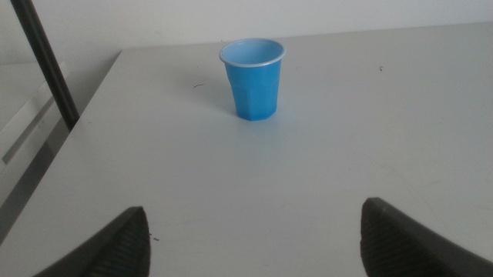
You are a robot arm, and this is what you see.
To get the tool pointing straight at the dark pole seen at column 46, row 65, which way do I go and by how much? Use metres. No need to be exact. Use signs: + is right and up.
[-0.23, 0.00]

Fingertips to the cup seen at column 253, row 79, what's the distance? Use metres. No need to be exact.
0.26

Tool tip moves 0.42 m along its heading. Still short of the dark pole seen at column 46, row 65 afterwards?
No.

